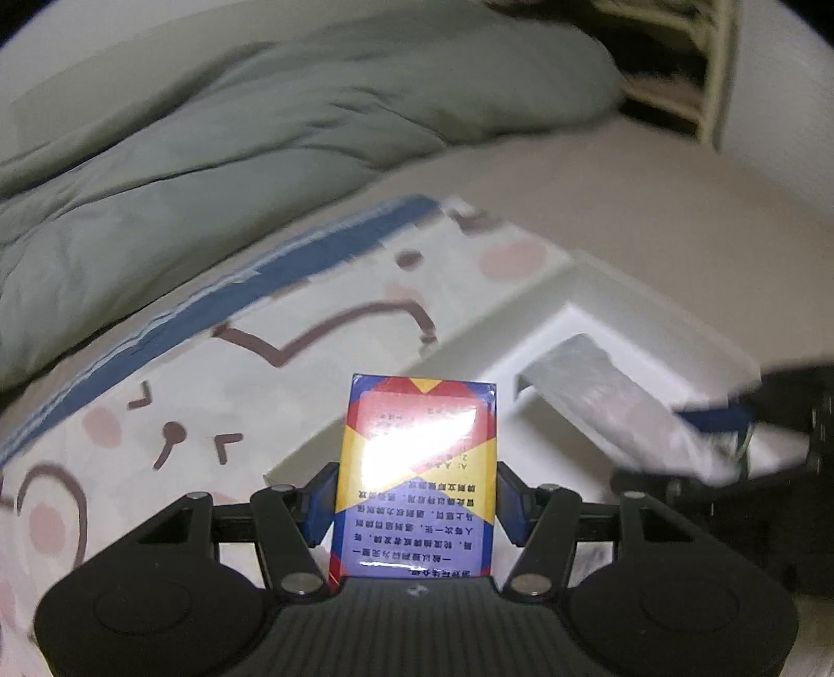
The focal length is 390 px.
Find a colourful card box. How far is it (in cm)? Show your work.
Location: (415, 494)
Edge pixels: (339, 479), (495, 490)
Apparent size = sqrt((495 - 339)^2 + (490 - 479)^2) = 156 px
Real size: about 5.5 cm
Distance = focal length * real size / apparent size = 390 * 5.5 / 156 = 13.8 cm
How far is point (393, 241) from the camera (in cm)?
36.6
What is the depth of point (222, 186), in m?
0.395
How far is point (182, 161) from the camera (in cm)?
37.2
